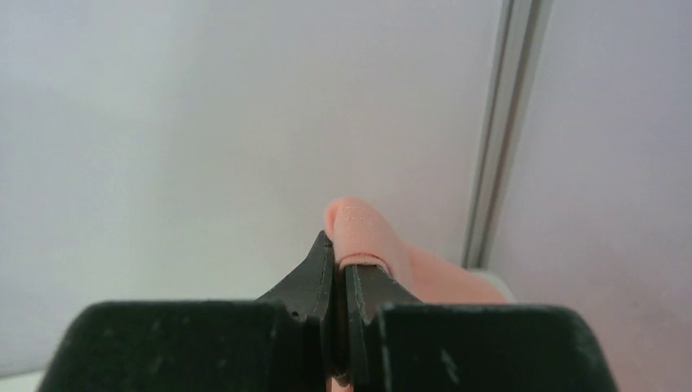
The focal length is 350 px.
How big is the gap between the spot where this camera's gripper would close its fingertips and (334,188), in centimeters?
28.1

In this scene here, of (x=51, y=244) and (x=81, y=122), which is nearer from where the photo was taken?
(x=81, y=122)

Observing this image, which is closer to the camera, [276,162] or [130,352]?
[130,352]

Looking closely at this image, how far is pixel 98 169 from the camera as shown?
37.1cm

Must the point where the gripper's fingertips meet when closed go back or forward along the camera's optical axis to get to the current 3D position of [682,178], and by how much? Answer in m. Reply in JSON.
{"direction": "forward", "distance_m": 0.065}

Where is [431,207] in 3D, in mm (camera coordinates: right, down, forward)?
(116, 13, 472)

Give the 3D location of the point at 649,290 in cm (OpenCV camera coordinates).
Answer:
(22.1, 6.7, 25.3)

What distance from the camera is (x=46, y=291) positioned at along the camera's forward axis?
18.81 inches

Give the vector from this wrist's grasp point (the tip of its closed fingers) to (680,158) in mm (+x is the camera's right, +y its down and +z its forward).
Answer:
(206, -41, 63)

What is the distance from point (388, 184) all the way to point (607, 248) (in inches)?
8.95

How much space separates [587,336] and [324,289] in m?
0.059

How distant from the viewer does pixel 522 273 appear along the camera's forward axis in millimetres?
434

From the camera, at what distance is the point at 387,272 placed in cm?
10.4

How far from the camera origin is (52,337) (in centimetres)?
54.5

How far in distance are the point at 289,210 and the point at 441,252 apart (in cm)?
24.9

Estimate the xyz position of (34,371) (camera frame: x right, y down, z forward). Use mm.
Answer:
(-525, 295, 593)

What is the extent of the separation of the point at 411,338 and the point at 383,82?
34.4 cm

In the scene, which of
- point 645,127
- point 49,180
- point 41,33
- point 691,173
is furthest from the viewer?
point 49,180

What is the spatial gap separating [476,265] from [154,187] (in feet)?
1.507

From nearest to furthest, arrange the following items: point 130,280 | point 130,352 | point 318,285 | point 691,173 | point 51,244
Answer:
point 130,352 → point 318,285 → point 691,173 → point 51,244 → point 130,280

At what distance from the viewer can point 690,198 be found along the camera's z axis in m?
0.211

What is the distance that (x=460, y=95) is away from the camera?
37.0 centimetres

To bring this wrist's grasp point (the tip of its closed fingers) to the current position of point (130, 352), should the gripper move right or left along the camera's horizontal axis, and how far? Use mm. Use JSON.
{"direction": "left", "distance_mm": 18}

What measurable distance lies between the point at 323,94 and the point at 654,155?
26.6 centimetres

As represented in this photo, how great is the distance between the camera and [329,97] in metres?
0.353

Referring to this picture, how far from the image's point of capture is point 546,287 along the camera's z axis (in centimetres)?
38.9

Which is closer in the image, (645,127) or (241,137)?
(645,127)
